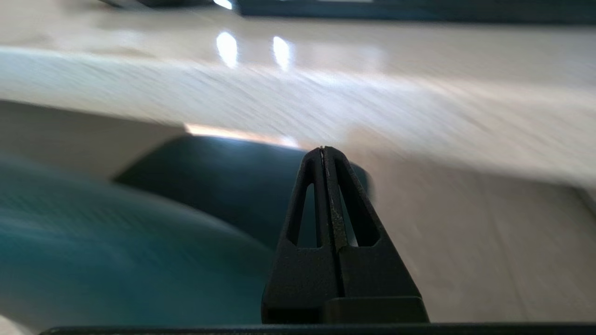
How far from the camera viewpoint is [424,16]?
29.2 centimetres

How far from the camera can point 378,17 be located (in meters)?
0.30

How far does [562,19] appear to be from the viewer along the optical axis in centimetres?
26.2

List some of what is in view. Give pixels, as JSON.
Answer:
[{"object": "teal stool", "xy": [92, 242]}, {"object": "counter", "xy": [326, 92]}]

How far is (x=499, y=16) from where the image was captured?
0.908ft

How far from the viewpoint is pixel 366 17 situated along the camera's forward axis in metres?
0.30
